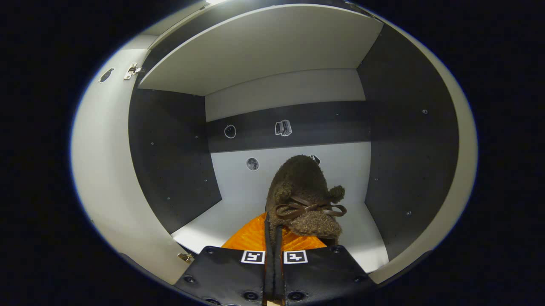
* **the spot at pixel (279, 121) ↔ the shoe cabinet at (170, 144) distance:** 30.3 centimetres
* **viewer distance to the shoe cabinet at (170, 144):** 28.6 centimetres
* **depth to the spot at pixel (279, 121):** 34.6 centimetres
